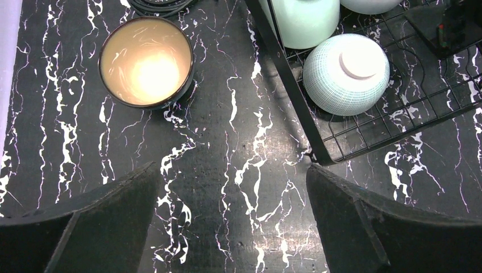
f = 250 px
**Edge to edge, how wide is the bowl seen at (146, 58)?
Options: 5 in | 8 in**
5 in

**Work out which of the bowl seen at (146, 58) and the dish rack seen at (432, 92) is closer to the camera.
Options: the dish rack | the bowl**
the bowl

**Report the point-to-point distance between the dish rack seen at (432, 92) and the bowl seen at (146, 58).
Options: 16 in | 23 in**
16 in

